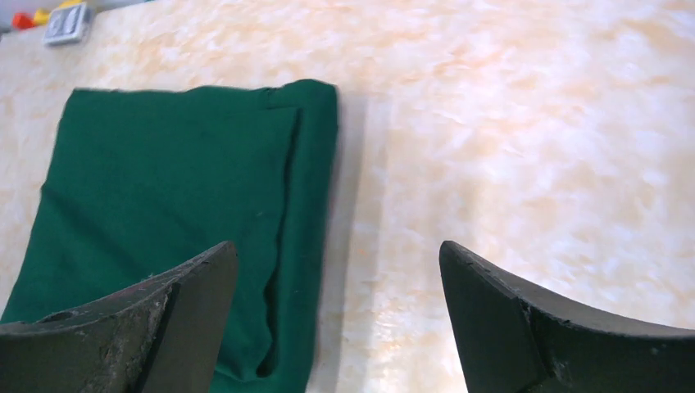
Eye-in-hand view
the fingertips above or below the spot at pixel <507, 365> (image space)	above
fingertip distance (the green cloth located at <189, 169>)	28.0 cm
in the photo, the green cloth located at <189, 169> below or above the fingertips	above
